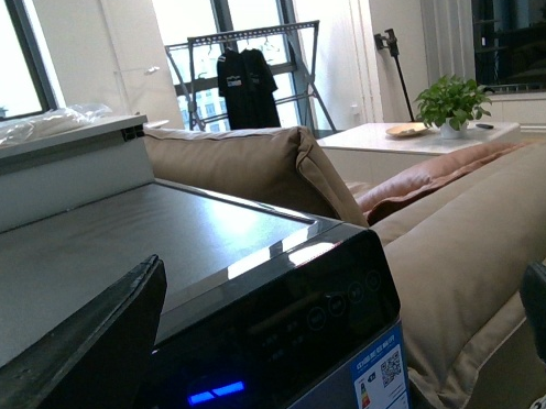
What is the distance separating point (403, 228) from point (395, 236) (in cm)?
4.0

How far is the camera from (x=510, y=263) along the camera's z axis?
59.8 cm

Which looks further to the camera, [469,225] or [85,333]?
[469,225]

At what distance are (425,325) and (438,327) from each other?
2.1 centimetres

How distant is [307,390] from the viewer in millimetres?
328

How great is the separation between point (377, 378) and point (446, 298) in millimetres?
183

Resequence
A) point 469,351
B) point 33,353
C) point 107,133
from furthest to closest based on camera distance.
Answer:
point 107,133
point 469,351
point 33,353

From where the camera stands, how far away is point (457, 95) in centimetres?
163.0

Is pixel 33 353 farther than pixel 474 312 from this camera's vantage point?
No

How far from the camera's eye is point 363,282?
1.167 feet

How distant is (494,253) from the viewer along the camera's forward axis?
0.596 m

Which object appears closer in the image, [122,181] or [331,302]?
[331,302]

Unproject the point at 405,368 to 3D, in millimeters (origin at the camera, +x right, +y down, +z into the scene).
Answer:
(121, 150, 398)

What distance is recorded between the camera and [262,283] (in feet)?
1.008

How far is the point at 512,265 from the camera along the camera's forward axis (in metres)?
0.600

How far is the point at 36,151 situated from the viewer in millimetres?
611

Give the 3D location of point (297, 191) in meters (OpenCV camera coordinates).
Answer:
(0.044, -0.022, 0.764)

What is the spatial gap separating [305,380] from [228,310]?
88 millimetres

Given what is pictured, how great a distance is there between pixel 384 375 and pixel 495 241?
13.45 inches

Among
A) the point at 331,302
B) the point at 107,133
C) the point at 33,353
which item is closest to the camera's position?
the point at 33,353

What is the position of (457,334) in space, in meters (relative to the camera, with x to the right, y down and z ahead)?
(0.214, 0.151, 0.500)

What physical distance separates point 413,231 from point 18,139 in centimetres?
57.0

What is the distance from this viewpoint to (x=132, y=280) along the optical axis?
0.291ft
